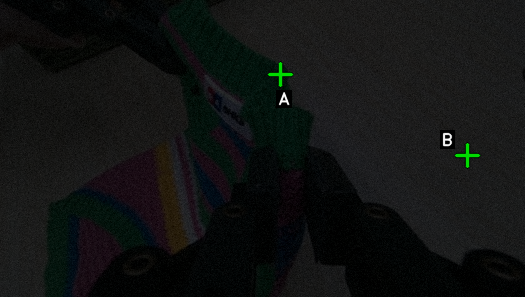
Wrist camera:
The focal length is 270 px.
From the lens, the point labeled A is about 4.3 inches away.
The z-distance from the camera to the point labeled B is 8.3 inches.
